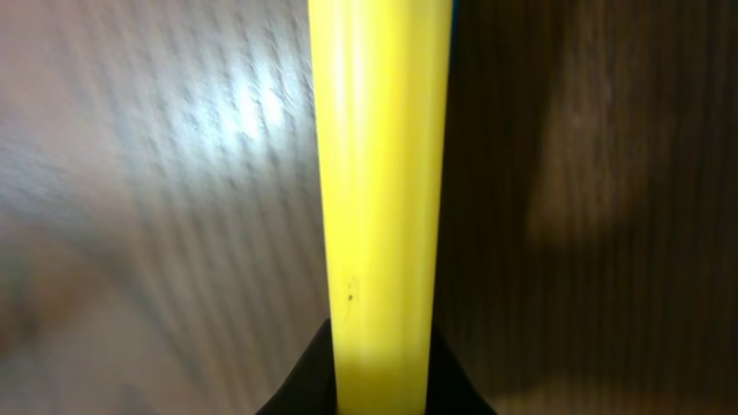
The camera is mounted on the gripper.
What is the distance between the camera and the surface at column 595, row 57? In millimeters, please. -> 74 millimeters.
Say the depth of the surface at column 537, row 113. In millimeters, please. -> 79 millimeters.
What's the range from the camera to the surface at column 527, row 53? In millimeters, please. -> 76 millimeters.
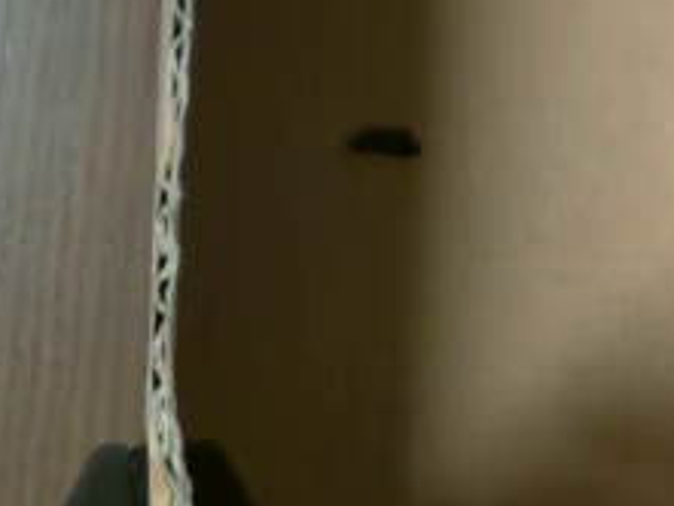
What is the distance between the camera and the surface at column 452, row 321? In millimeters, please. -> 188 millimeters.
Say the depth of the surface at column 144, row 495. In millimeters, please. -> 83 millimeters.
What's the range from the camera to the surface at column 404, row 80? In millimeters, please. -> 183 millimeters.
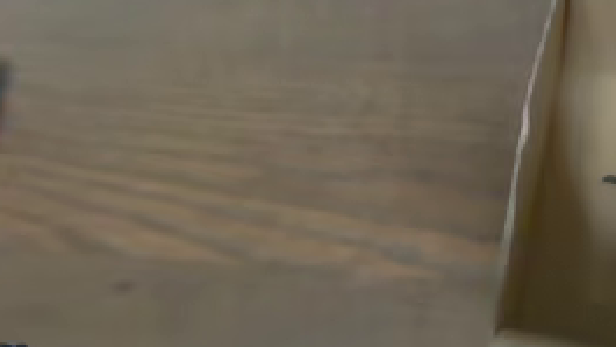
What is the distance between the camera and the surface at column 533, row 282? In millimeters, please. -> 349 millimeters.
Say the depth of the surface at column 575, row 215. In millimeters, please. -> 359 millimeters.
What's the range from the camera to the surface at column 377, row 215? In millimeters, please. -> 384 millimeters.
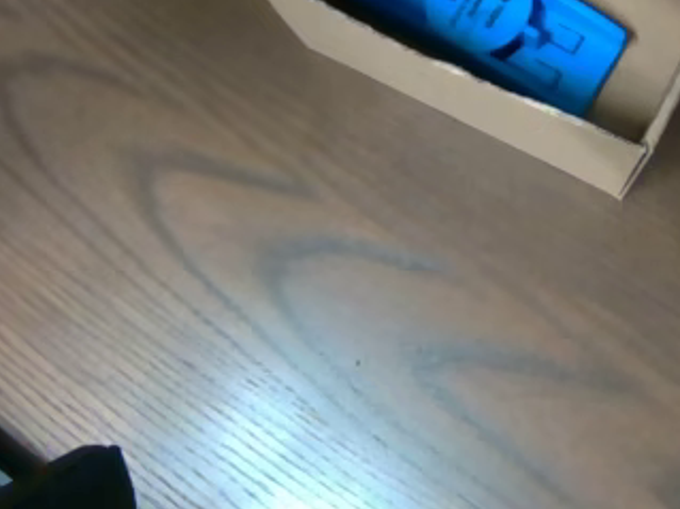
What is the distance between the camera and the surface at column 293, row 245? In millimeters, please. -> 381 millimeters.
Say the depth of the surface at column 137, row 7. In millimeters, please. -> 424 millimeters.
What's the range from the camera to the surface at column 619, row 301? In millimeters, please. -> 330 millimeters.
